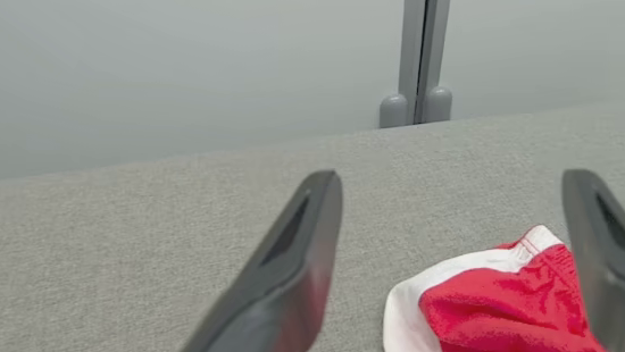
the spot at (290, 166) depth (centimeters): 45
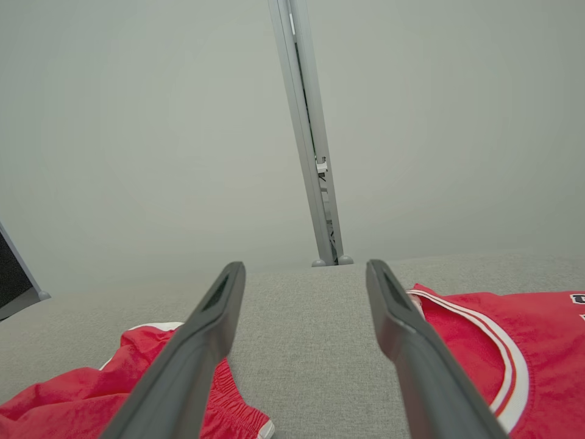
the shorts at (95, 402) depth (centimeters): 20
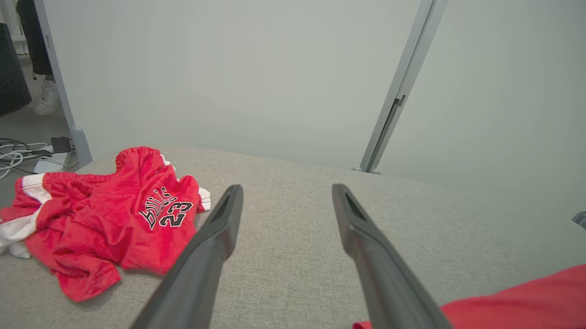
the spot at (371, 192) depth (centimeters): 40
